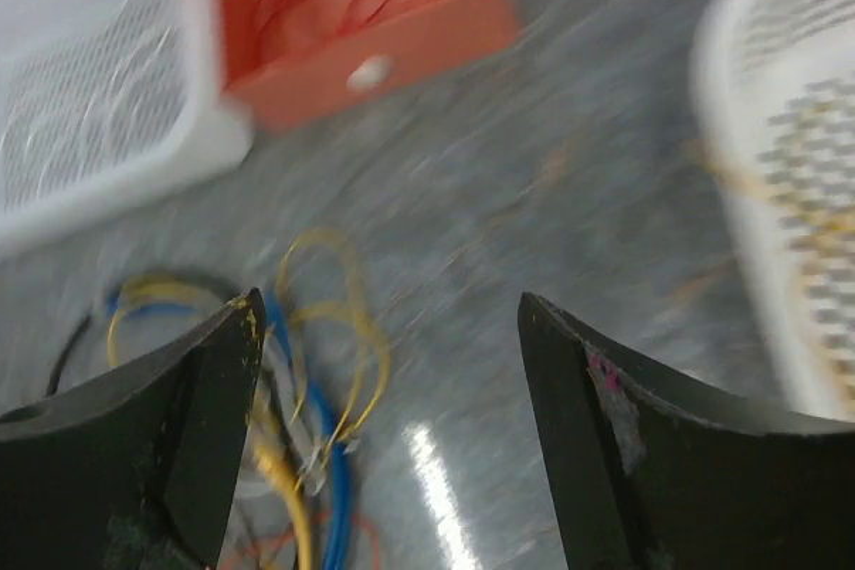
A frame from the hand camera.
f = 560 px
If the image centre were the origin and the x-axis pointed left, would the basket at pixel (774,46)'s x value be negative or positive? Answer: negative
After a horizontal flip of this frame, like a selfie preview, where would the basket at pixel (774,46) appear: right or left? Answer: left
